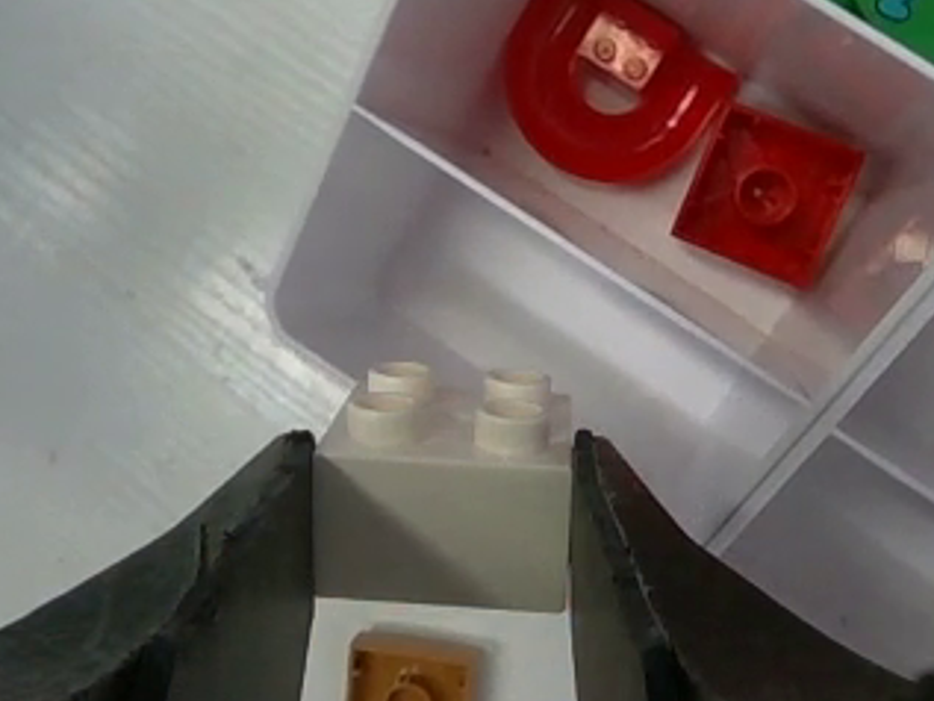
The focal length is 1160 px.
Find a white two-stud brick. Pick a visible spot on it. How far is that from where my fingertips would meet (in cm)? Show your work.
Where the fingertips would meet: pixel (441, 465), depth: about 14.9 cm
White two-stud brick: pixel (449, 499), depth: about 13.6 cm
Forward = object depth - fingertip depth = 13.6 - 14.9 = -1.3 cm
Right of the fingertips: about 0.1 cm
Down from the fingertips: about 0.2 cm
Total distance = sqrt(forward^2 + right^2 + down^2) = sqrt((-1.3)^2 + 0.1^2 + 0.2^2) = 1.3 cm
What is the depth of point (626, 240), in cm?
27.8
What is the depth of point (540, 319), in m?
0.285
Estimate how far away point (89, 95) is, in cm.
30.2
